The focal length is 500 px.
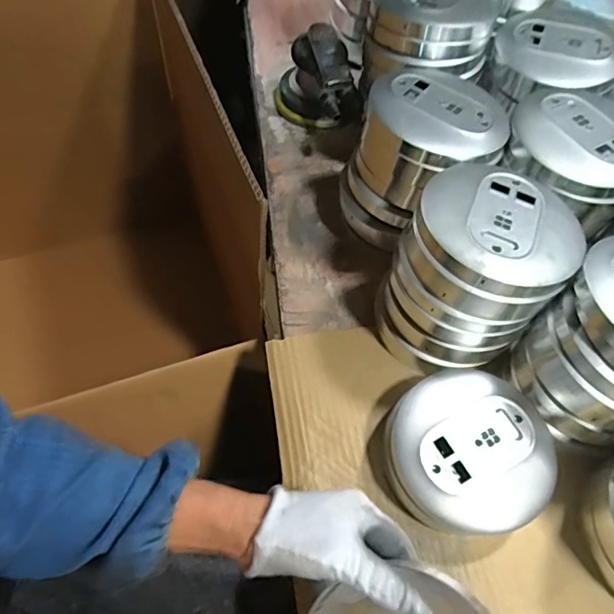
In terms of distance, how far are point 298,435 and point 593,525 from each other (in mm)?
261

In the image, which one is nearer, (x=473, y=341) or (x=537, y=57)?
(x=473, y=341)

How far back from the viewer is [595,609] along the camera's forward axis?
39.3 centimetres

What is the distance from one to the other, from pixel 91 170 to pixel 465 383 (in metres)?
0.810

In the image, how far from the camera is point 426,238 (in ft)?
1.392

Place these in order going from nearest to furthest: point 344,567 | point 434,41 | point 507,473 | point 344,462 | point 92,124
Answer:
point 344,567
point 507,473
point 344,462
point 434,41
point 92,124

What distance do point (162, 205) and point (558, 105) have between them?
0.807m

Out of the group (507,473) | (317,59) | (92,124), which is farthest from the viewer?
(92,124)

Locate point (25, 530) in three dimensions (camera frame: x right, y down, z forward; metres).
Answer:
(-0.171, 0.136, 0.297)

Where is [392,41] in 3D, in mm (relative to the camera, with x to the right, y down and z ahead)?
(93, -289, 556)

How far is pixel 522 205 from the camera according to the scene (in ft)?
1.362

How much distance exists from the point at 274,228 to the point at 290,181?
80mm

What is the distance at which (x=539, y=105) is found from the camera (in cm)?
48.6

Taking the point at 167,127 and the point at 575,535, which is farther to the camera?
the point at 167,127

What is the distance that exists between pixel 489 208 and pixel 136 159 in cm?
75.8

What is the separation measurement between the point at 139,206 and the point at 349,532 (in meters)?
0.911

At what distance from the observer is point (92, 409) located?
0.534 meters

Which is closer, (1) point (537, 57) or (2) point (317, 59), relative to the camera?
(1) point (537, 57)

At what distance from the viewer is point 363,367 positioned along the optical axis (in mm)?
491

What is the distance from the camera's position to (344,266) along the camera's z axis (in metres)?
0.557

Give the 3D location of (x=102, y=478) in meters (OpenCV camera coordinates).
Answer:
(-0.131, 0.110, 0.315)

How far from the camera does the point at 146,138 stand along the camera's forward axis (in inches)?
36.33

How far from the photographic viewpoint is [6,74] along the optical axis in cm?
71.5
